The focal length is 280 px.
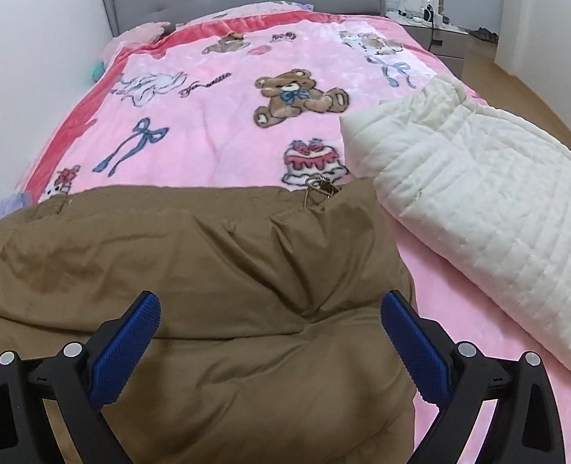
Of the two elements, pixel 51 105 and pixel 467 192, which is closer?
pixel 467 192

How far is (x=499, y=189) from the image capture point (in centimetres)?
23.2

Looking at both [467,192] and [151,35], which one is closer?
[467,192]

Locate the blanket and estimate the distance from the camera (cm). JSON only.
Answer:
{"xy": [227, 123], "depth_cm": 47.6}

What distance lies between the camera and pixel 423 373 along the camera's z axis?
7.4 cm

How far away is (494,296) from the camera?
8.60 inches

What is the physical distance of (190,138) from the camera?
463 millimetres

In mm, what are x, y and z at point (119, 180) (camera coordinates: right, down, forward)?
(-298, -89, 419)

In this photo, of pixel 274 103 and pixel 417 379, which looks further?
pixel 274 103

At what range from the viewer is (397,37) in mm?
729

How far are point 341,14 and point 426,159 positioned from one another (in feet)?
4.17

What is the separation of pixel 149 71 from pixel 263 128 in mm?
660

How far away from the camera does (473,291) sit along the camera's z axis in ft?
0.82

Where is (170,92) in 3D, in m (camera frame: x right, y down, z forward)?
(-0.301, -0.367, 0.605)

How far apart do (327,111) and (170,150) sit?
296 millimetres

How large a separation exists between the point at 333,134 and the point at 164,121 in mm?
363

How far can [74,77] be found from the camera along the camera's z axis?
828 millimetres

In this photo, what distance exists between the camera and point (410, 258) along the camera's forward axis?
284 mm
